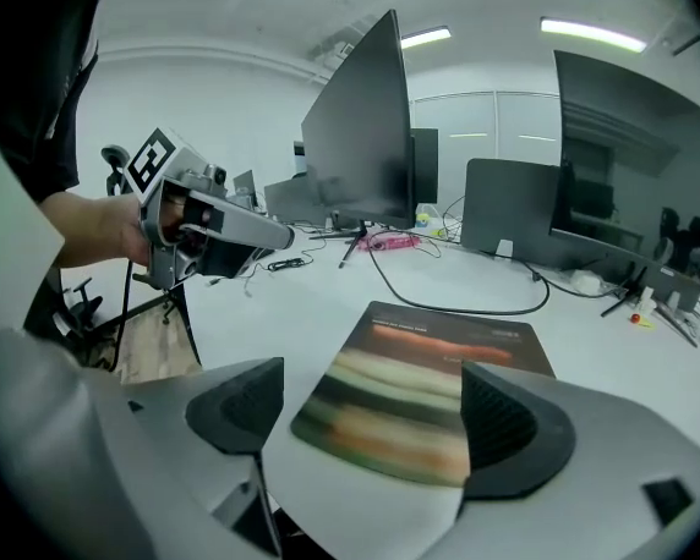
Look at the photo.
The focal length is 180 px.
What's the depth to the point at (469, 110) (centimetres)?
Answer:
159.9 centimetres
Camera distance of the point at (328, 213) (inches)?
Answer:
29.7 inches
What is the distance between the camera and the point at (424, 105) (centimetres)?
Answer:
194.2 centimetres
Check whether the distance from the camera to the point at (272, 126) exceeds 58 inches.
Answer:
yes
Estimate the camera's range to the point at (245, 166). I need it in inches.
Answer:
78.9 inches
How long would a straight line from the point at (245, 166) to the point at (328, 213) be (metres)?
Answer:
2.134 metres
